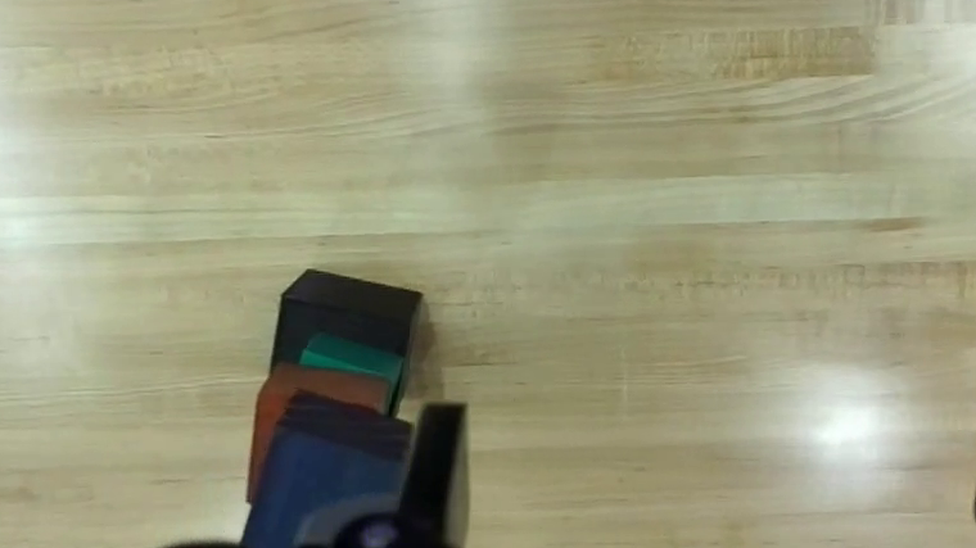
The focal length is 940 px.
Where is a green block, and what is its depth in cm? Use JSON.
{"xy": [333, 354], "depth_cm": 44.4}
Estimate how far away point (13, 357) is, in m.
0.54
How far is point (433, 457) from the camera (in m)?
0.14
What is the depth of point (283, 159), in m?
0.52
